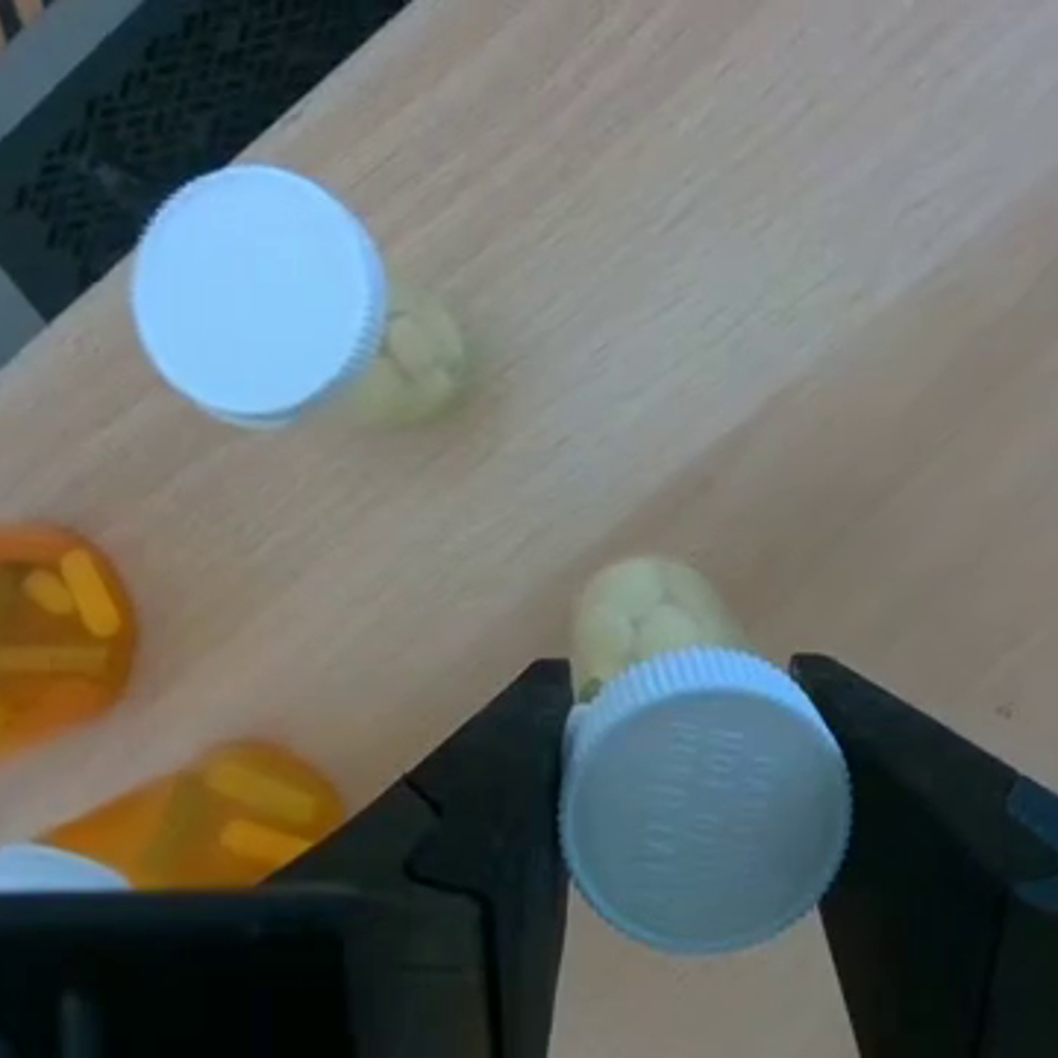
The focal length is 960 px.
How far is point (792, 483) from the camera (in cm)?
15.8
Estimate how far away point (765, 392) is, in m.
0.157
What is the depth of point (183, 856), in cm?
13.8
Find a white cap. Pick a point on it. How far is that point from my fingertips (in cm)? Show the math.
Where the fingertips would meet: pixel (677, 705), depth ≈ 11.0 cm
White cap: pixel (703, 800), depth ≈ 8.1 cm
Forward = object depth - fingertip depth = 8.1 - 11.0 = -2.9 cm
Right of the fingertips ≈ 0.0 cm
Down from the fingertips ≈ 0.3 cm
Total distance = sqrt(forward^2 + right^2 + down^2) = sqrt((-2.9)^2 + 0.0^2 + 0.3^2) = 2.9 cm
